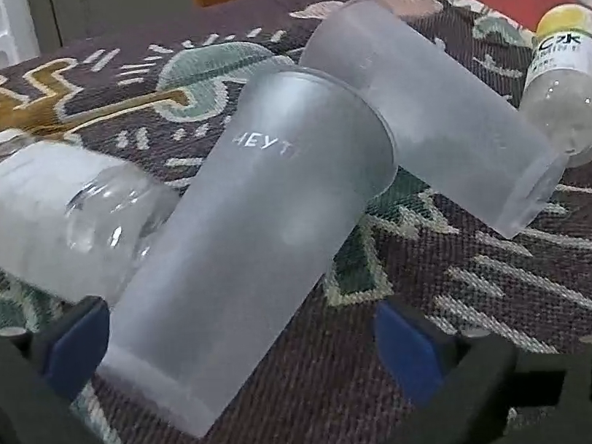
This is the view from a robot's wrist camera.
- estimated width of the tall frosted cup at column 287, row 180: 0.063 metres
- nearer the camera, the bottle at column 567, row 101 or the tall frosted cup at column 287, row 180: the tall frosted cup
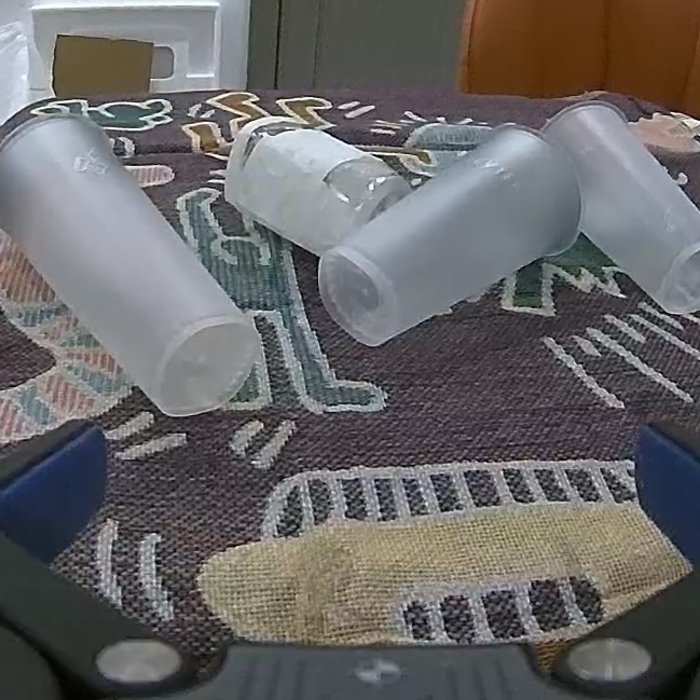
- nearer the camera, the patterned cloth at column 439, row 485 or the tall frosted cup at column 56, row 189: the patterned cloth
